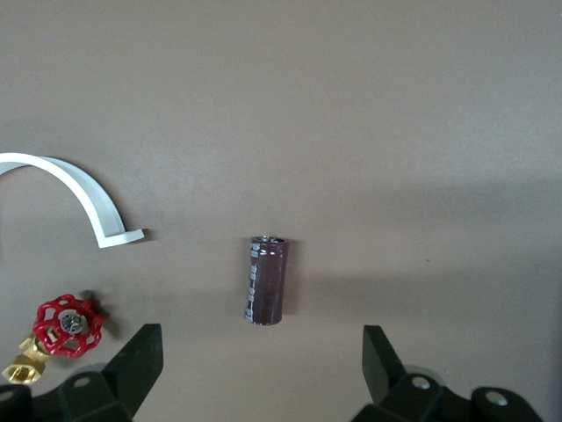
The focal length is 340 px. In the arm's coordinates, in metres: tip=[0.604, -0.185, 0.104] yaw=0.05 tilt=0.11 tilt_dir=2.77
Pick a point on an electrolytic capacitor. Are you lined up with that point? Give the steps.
Electrolytic capacitor: pixel (268, 280)
Going straight down, the gripper lands at: (281, 294)
Gap right in the picture: about -0.008 m
Gap up in the picture: about 0.011 m
Picture right, in the arm's axes = (cos(yaw), sin(yaw)) = (cos(0.05), sin(0.05)) = (0.999, 0.050)
Picture up, in the arm's axes = (-sin(yaw), cos(yaw)) = (-0.050, 0.999)
Move = gap right * picture right + gap up * picture up = -0.008 * (0.999, 0.050) + 0.011 * (-0.050, 0.999) = (-0.009, 0.011) m
New position = tip + move = (0.604, -0.185) + (-0.009, 0.011) = (0.595, -0.174) m
Length of the move = sqrt((-0.009)^2 + 0.011^2) = 0.014 m
Lined up (within 0.02 m)? 0.014 < 0.02, so yes
